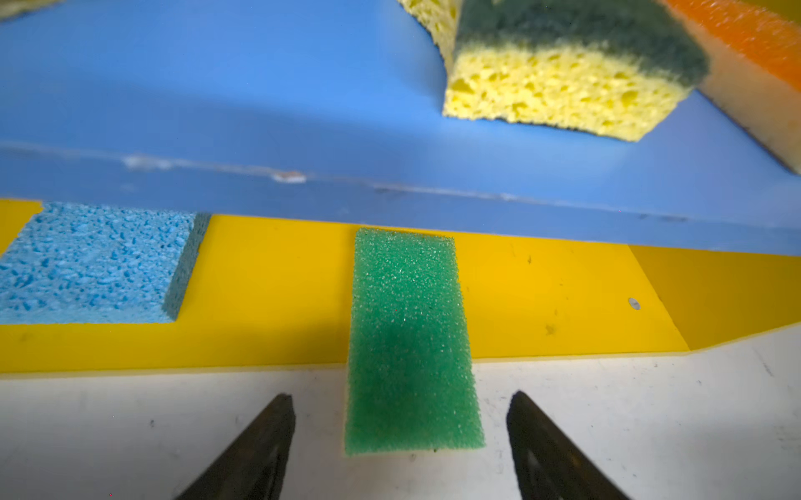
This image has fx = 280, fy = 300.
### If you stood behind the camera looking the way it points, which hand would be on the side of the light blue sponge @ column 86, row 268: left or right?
Left

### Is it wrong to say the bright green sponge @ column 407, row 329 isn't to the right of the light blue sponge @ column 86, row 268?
Yes

